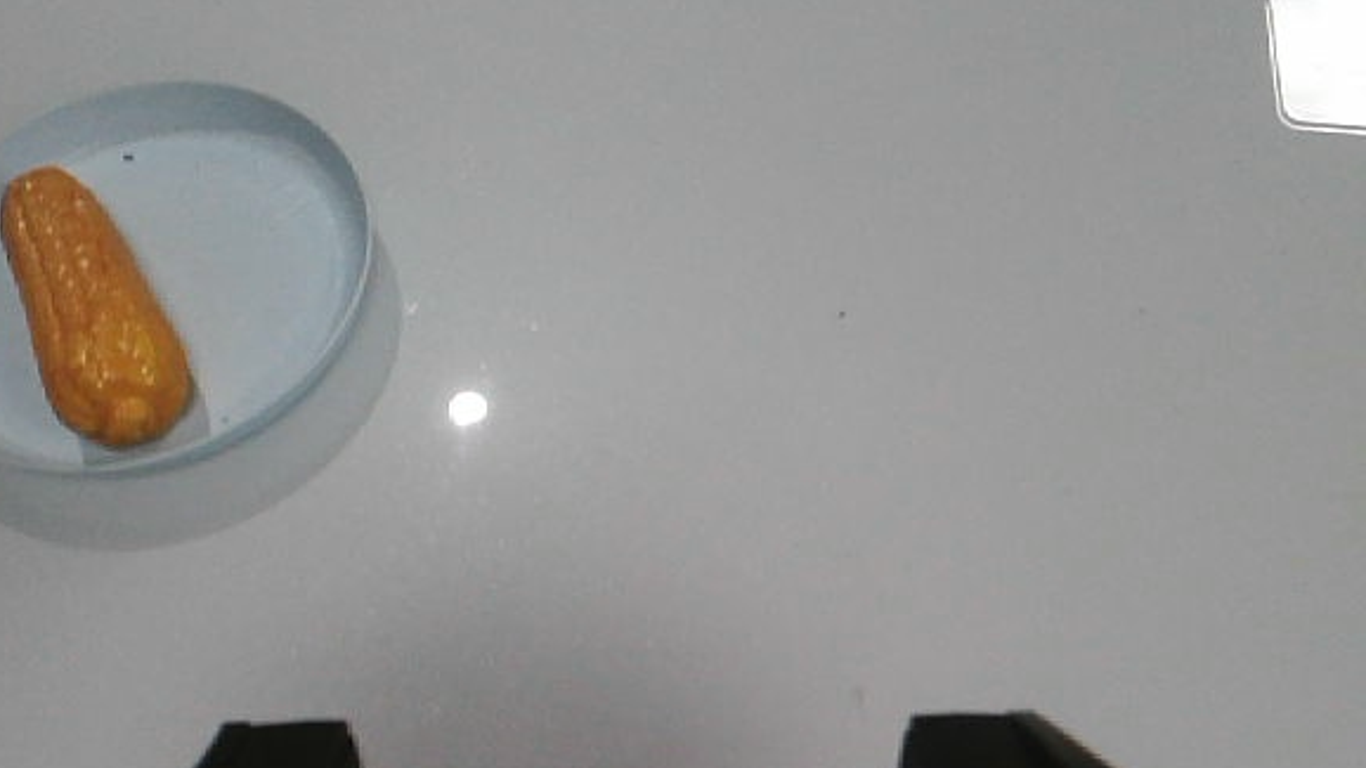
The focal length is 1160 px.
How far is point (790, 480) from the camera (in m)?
0.406
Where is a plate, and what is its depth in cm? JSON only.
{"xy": [235, 199], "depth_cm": 47.6}
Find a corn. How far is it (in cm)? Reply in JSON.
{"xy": [114, 365], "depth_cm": 39.5}
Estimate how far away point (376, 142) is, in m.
0.487
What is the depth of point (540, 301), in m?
0.446
